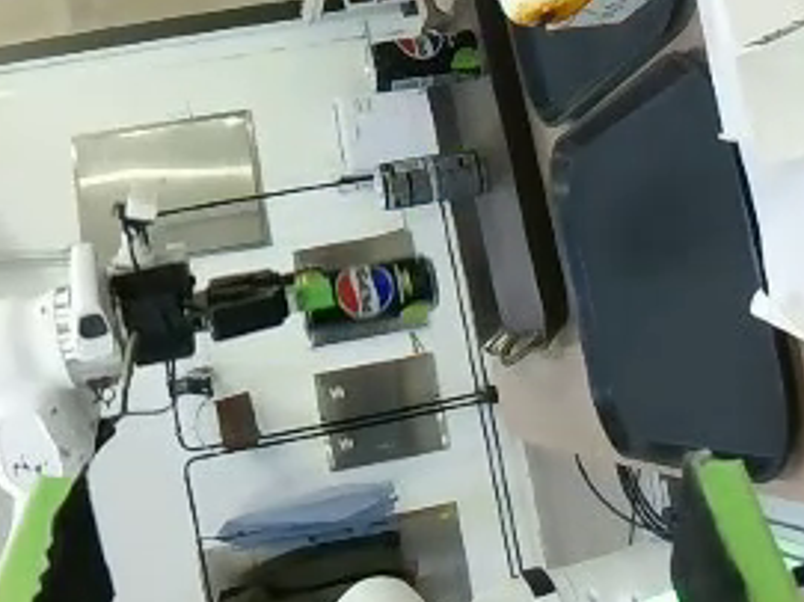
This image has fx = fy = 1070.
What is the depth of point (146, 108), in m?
3.736
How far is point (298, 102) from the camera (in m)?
3.799
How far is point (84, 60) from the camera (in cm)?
373.6
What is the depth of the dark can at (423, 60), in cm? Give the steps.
Actual size ≈ 11.0 cm
Edges: (370, 70), (478, 50)
Size in the image = √((478 − 370)² + (70 − 50)²) = 110 px
Depth = focal length × actual size ÷ size in the image = 1070 × 11.0 ÷ 110 = 107.0 cm
